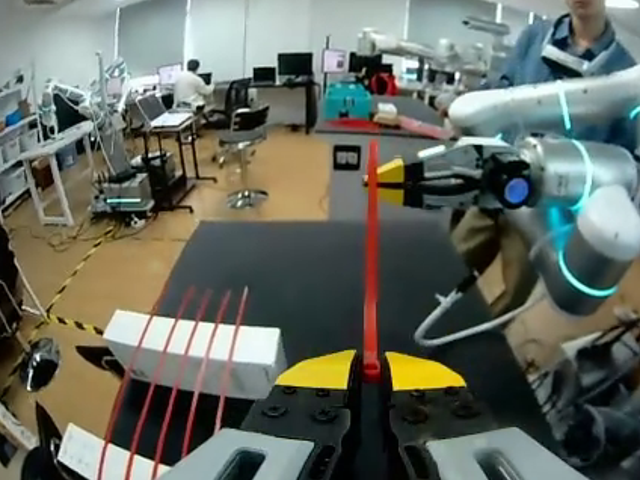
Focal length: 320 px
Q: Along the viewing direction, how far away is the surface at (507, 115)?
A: 0.501 m
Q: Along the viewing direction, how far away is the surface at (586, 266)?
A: 0.279 m
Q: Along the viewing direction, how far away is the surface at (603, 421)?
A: 0.636 m
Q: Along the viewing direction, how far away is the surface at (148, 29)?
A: 4.173 m
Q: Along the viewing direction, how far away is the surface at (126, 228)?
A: 2.332 m
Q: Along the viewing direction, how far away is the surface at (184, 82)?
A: 3.941 m
